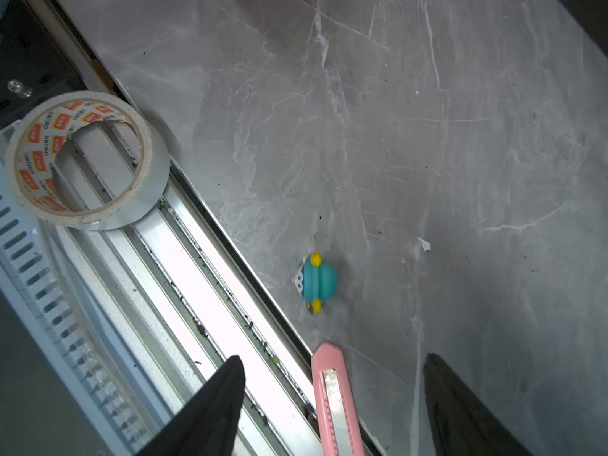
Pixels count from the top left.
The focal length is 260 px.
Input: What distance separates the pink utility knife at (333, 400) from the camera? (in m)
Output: 0.190 m
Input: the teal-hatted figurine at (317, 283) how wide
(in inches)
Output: 1.1 in
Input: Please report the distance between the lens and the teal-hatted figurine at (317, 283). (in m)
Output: 0.162 m
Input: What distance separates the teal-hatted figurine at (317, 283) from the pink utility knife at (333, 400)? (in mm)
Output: 93 mm
